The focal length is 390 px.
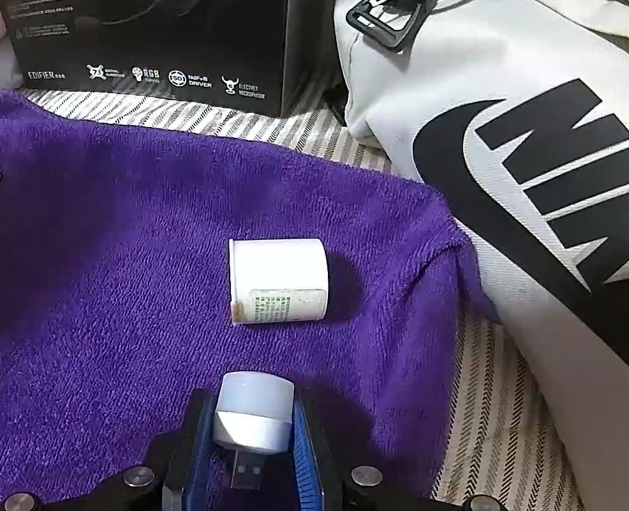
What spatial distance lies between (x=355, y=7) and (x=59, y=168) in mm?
156

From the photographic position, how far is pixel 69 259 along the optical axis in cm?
14.4

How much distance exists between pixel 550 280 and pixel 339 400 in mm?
82

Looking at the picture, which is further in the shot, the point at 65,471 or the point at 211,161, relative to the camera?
the point at 211,161

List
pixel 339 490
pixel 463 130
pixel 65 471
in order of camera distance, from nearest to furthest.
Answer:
pixel 339 490 → pixel 65 471 → pixel 463 130

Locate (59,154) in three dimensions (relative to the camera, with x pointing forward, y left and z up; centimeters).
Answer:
(15.4, 11.8, 5.2)

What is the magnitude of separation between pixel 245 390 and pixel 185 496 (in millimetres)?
42

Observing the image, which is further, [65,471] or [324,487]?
[65,471]

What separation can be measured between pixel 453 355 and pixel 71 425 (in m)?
0.129

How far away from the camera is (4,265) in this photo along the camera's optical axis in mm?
137

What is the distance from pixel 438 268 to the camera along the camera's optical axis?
4.96 inches

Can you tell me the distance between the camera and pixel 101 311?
0.437 ft

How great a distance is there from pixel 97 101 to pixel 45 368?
0.620 ft

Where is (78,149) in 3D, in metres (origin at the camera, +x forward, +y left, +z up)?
(0.152, 0.106, 0.052)

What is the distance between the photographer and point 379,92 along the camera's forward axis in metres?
0.166

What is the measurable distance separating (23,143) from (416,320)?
19.6 cm

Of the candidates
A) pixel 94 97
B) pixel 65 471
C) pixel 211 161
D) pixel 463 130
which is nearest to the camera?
pixel 65 471

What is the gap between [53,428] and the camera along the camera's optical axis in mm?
104

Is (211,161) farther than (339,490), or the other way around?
(211,161)

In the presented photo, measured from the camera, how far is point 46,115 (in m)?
0.164

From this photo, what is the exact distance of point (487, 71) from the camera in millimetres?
117

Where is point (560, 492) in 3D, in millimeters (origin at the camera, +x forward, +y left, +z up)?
(119, -109, -93)

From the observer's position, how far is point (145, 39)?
0.192 meters
